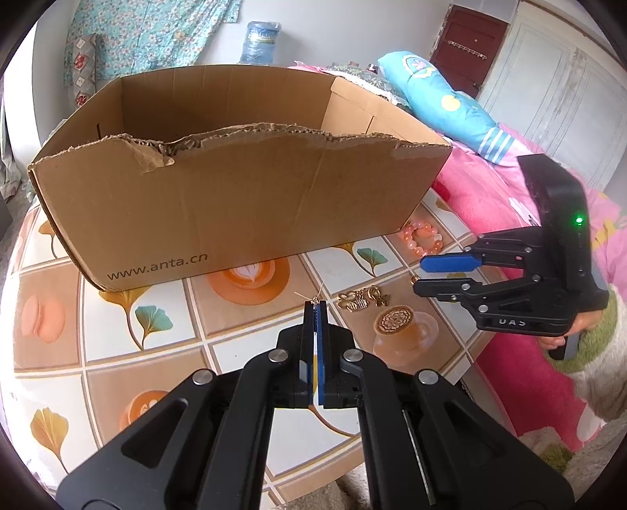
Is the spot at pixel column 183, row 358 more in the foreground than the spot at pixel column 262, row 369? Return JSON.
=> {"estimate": false}
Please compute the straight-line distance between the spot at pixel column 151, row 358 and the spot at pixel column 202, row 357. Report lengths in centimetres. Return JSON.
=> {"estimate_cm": 3.5}
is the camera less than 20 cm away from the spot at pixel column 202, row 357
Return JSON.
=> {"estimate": true}
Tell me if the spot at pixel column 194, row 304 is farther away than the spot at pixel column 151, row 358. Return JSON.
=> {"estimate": true}
